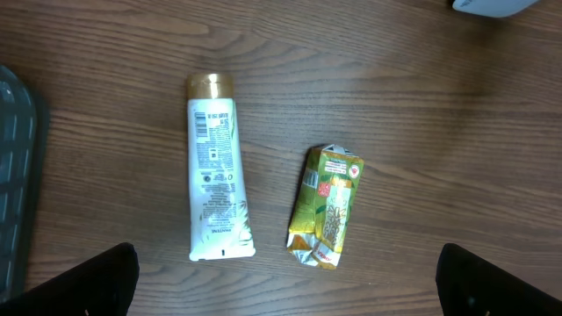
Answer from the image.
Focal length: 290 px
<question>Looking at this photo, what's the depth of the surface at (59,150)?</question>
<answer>The camera is 310 millimeters from the surface at (59,150).</answer>
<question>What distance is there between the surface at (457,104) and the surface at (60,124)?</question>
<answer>~482 millimeters</answer>
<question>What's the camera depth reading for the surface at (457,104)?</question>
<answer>I'd say 376 millimeters.</answer>
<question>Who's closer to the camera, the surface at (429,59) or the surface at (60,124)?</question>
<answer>The surface at (60,124) is in front.</answer>
